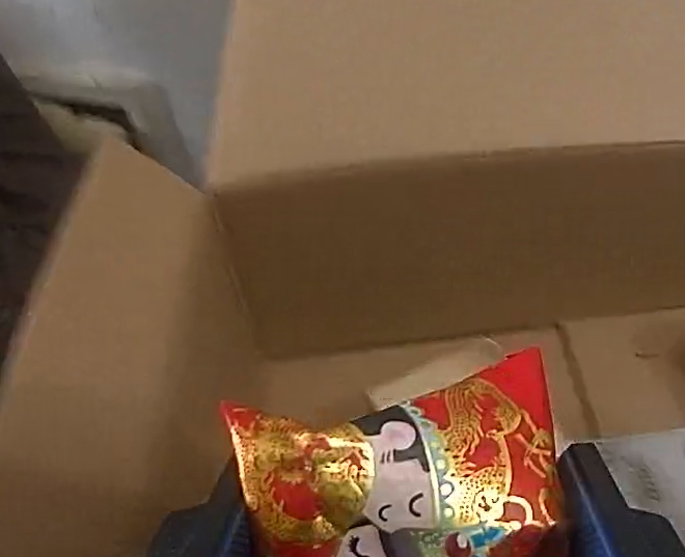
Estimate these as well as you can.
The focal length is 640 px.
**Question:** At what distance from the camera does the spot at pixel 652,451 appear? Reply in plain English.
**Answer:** The spot at pixel 652,451 sits about 16.1cm away.

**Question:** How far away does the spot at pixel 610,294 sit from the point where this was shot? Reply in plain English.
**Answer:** Approximately 23.1cm.

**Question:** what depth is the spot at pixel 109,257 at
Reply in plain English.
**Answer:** Roughly 14.7cm.

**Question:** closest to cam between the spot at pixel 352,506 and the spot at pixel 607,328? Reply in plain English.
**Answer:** the spot at pixel 352,506

